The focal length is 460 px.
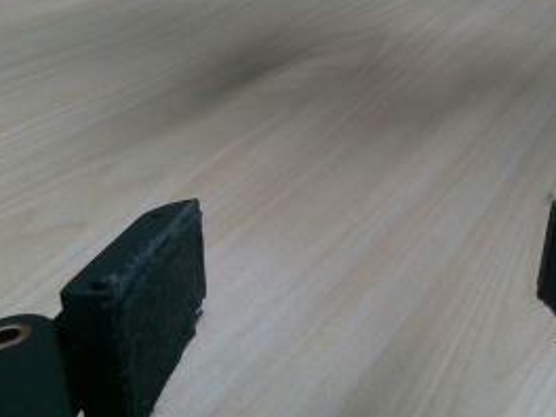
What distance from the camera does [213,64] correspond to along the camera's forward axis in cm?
29.2

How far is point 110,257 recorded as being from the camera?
0.075 m

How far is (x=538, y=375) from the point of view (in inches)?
6.27

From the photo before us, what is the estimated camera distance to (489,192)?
0.222 m

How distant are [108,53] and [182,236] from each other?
0.249 metres

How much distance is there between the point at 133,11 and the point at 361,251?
25.2cm

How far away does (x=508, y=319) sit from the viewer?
0.572ft

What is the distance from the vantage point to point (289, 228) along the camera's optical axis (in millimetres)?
205

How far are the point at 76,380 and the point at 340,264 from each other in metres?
0.134

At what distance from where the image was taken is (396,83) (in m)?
0.286

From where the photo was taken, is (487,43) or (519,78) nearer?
(519,78)

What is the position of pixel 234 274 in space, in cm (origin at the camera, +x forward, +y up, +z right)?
(18.9, -2.7, -1.7)

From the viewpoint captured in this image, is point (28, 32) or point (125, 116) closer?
point (125, 116)

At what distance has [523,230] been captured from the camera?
20.6 cm

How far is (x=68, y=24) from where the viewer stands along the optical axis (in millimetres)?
318

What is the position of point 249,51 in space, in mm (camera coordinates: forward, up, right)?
(304, 104, -18)

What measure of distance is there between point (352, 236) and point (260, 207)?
1.76 inches

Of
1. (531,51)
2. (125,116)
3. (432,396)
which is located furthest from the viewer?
(531,51)

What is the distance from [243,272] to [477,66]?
23.1 cm

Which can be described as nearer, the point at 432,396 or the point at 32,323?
the point at 32,323

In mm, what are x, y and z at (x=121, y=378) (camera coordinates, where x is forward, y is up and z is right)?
(71, -25, -23)

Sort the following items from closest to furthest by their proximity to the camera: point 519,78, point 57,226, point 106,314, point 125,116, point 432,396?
1. point 106,314
2. point 432,396
3. point 57,226
4. point 125,116
5. point 519,78

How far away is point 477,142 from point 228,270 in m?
0.159
